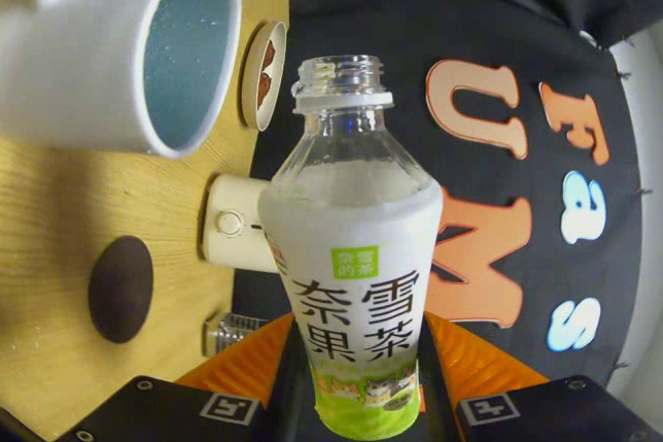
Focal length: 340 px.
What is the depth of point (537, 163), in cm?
84.8
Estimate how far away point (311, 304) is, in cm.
9.7
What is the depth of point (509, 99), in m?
0.890
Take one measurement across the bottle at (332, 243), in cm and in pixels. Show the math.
Actual size ≈ 4.8 cm
Opposite edges: (266, 236), (431, 255)
Size in the image = sqrt((431 - 266)^2 + (255 - 236)^2) = 166 px
